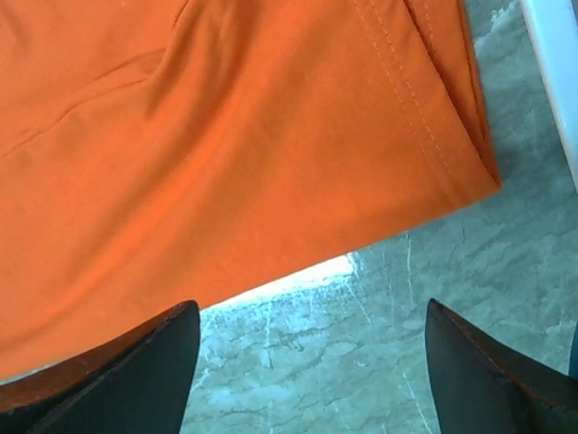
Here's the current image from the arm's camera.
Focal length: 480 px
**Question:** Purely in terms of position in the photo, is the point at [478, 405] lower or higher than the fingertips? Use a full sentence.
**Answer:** The point at [478, 405] is lower in the photo.

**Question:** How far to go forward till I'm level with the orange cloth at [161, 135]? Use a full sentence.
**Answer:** The remaining forward travel before the fingers are even with the orange cloth at [161, 135] is 107 millimetres.

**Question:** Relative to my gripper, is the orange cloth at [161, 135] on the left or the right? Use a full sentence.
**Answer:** For alignment with the orange cloth at [161, 135], the direction of travel is left.

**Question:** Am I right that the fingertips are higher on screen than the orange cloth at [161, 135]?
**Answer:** No.

